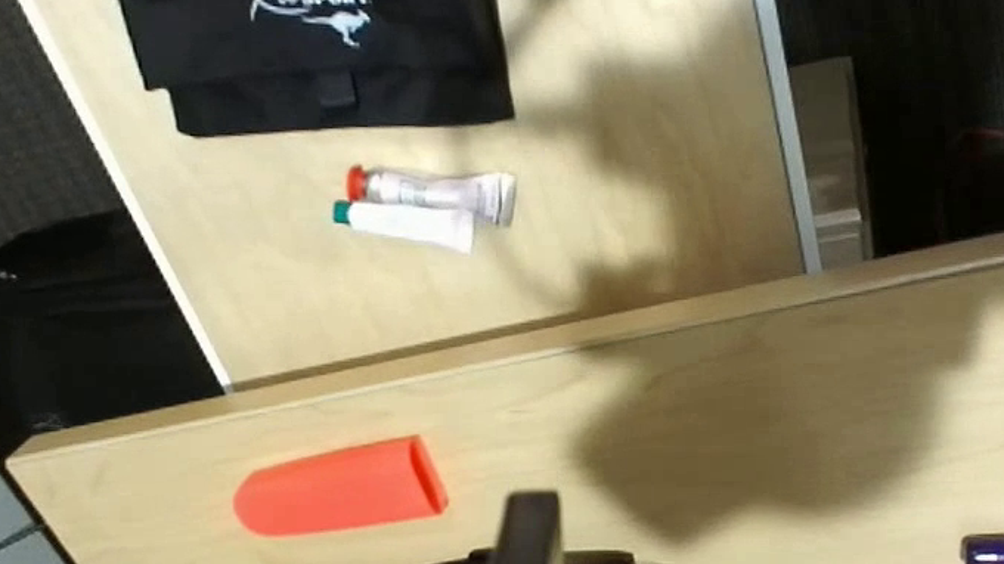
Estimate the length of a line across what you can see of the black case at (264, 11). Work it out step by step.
Actual size: about 17.0 cm
Edges: (125, 18), (496, 2)
Size in the image = sqrt((496 - 125)^2 + (18 - 2)^2) = 371 px
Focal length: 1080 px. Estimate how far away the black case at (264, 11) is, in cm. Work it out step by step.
Depth = focal length * actual size / size in the image = 1080 * 17.0 / 371 = 49.5 cm
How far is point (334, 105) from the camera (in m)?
0.513
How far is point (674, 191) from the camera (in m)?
0.526
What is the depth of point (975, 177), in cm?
121.4
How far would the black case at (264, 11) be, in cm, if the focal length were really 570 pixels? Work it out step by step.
Depth = focal length * actual size / size in the image = 570 * 17.0 / 371 = 26.1 cm
